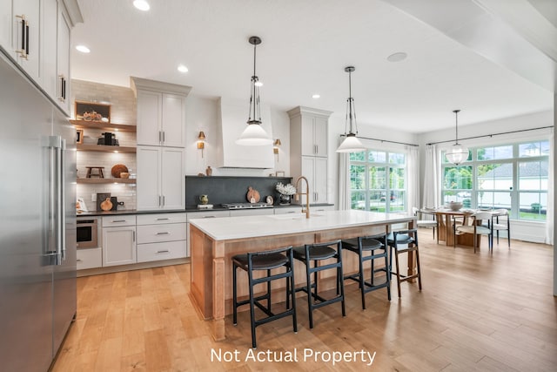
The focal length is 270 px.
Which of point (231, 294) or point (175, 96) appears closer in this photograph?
point (231, 294)

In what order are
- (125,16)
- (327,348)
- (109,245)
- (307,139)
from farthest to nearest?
(307,139), (109,245), (125,16), (327,348)

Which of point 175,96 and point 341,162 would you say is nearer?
point 175,96

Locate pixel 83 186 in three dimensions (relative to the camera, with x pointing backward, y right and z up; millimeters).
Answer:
(-4180, -2999, -13)

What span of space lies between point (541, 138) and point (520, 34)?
5.43 meters

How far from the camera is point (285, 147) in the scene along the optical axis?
5.84m

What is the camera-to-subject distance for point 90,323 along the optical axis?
2.46m

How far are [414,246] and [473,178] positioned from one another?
5178mm

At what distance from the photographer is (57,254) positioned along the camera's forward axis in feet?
5.66

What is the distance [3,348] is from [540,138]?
8511 mm

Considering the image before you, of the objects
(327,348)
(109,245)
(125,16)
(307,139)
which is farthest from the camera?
(307,139)

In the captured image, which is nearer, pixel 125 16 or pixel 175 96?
pixel 125 16

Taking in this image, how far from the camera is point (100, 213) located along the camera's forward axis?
12.6ft

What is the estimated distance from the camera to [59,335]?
1.96 metres

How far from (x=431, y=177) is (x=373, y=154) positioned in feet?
6.13

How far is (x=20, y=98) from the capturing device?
1.34 meters

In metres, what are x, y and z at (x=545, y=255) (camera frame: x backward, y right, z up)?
(-4.81, 4.73, -1.24)

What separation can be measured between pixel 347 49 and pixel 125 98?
355cm

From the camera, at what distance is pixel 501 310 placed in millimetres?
2697

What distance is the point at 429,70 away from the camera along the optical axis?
147 inches

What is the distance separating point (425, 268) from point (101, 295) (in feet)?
14.2

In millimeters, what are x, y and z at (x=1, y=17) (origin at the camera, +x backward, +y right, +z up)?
(-1230, -1258, 762)

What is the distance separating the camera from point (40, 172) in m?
1.55
